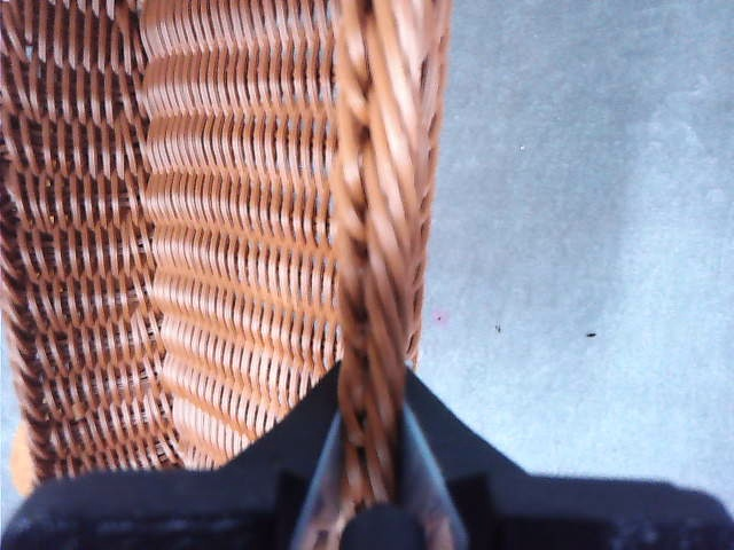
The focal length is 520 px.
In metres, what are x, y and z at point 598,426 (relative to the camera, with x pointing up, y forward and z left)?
(-0.093, 0.315, -0.135)

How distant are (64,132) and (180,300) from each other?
0.296ft

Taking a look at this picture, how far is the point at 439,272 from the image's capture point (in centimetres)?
33.8

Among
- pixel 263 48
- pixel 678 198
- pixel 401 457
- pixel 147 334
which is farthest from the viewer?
pixel 678 198

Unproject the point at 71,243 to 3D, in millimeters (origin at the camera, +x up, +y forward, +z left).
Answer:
(14, 239, 140)

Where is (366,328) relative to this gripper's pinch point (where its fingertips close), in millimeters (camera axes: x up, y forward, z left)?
(15, -32, 2)

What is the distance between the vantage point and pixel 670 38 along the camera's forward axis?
0.978 feet

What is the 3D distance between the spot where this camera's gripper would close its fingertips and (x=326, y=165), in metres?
0.078

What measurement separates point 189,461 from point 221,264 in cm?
10.5

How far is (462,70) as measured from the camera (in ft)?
1.085

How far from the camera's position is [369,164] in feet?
0.317

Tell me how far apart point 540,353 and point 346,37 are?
26.9 cm

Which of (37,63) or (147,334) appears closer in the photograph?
(37,63)

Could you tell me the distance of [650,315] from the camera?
306 millimetres

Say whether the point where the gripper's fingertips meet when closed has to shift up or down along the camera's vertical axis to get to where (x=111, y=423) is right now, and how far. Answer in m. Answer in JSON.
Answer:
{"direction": "down", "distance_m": 0.047}

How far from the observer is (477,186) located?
33.0cm

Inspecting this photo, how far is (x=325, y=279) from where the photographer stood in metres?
0.184

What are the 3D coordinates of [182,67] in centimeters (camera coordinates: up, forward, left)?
(8.7, 21.9, 8.1)

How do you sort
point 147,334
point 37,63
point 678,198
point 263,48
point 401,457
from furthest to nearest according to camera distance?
point 678,198 → point 147,334 → point 37,63 → point 263,48 → point 401,457

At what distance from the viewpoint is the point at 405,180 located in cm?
9.6

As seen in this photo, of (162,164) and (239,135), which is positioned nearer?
(239,135)

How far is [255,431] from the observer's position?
216 millimetres

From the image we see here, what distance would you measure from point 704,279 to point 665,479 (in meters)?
0.120

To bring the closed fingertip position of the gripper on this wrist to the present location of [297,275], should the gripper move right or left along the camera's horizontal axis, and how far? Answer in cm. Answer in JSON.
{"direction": "left", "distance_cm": 2.9}

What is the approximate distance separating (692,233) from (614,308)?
2.38 inches

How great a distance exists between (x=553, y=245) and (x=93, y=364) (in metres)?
0.261

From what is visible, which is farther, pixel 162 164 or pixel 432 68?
pixel 162 164
